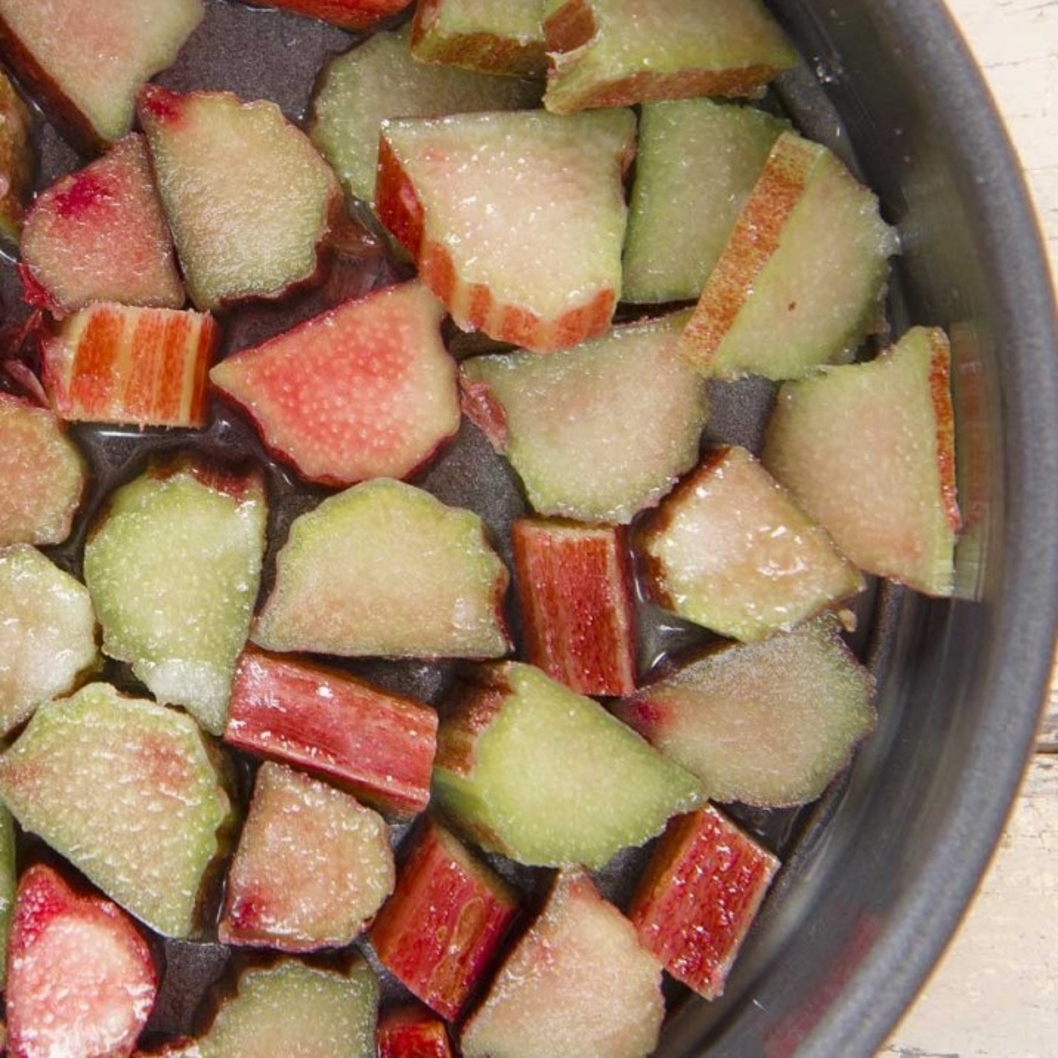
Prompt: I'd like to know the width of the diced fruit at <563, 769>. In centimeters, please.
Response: 2.0

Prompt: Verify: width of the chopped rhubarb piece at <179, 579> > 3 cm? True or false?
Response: False

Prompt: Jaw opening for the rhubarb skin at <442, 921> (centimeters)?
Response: 1.5

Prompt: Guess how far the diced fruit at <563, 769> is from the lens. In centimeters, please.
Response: 22.7

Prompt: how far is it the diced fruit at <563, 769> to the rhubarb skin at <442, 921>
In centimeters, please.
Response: 2.2

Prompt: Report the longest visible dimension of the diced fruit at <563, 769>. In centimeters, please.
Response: 2.9

